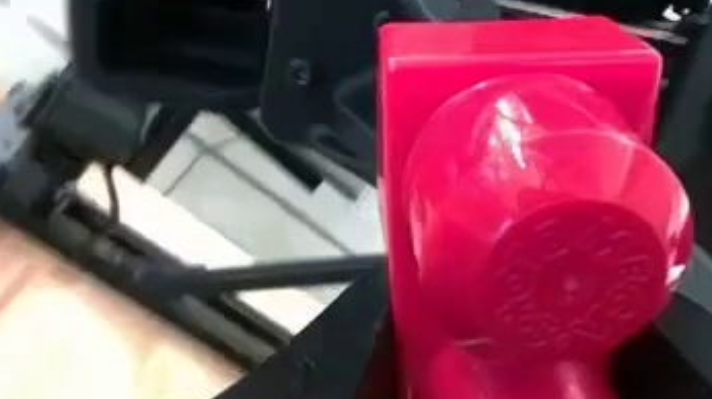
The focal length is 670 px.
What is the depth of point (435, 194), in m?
0.069
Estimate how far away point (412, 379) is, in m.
0.084
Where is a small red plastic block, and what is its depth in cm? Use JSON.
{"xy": [534, 198], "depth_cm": 6.3}
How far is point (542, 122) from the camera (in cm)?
6.7
